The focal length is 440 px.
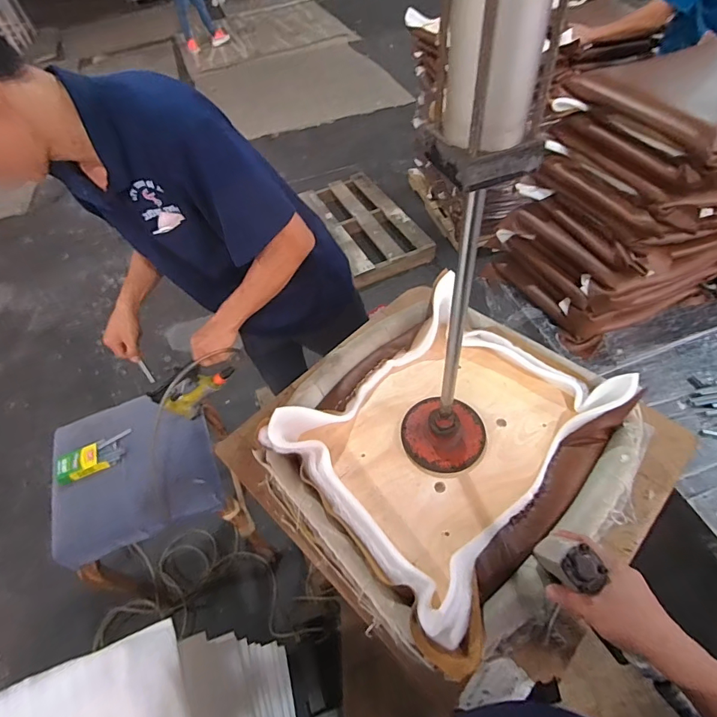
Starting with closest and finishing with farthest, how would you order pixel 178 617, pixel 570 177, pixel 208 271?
pixel 208 271
pixel 570 177
pixel 178 617

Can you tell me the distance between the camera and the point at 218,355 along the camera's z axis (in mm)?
930

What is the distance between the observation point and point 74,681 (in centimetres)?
88.1

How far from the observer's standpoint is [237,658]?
1127 mm

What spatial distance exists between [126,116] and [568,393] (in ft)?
2.781

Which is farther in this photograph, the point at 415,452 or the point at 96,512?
the point at 96,512

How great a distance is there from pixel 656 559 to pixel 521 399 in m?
1.109

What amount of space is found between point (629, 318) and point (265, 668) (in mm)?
1466

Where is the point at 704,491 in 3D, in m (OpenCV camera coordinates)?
(0.781, 0.300, 0.983)

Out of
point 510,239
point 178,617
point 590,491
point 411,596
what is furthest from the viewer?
point 178,617

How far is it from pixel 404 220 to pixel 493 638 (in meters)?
2.577

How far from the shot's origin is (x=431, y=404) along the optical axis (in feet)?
2.648

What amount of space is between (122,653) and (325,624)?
77.1cm

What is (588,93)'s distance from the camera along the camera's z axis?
1.049 metres

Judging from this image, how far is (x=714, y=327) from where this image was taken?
1273mm

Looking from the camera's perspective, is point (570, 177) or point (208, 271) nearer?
point (208, 271)

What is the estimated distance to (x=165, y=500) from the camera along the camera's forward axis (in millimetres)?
1201

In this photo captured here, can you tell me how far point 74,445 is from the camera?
1.301 m

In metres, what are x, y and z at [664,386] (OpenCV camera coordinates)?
(0.826, 0.077, 1.175)

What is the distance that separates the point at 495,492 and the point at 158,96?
0.757 metres

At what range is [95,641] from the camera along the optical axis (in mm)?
1577

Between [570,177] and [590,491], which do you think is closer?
[590,491]

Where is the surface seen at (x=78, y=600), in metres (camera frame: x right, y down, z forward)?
(-1.091, 0.944, 1.695)
